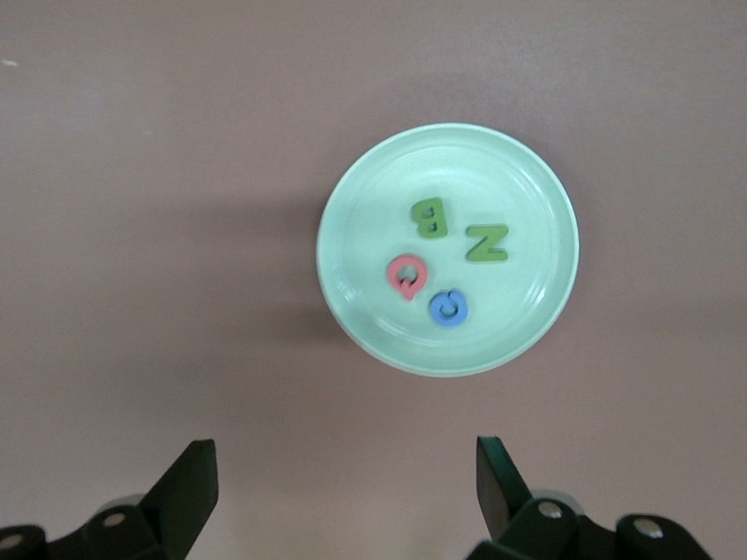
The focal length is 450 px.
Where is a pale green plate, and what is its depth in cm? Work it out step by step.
Position in the image: (512, 175)
Edges: (355, 342), (539, 158)
Apparent size = √((539 - 355)² + (342 - 158)²) = 260 px
Actual size ≈ 19.6 cm
Depth = focal length · actual size / apparent size = 450 · 19.6 / 260 = 33.9 cm
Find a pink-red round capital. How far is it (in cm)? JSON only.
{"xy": [406, 277], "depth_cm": 36.8}
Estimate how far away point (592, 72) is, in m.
0.32
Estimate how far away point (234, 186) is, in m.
0.36
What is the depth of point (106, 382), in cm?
43.2
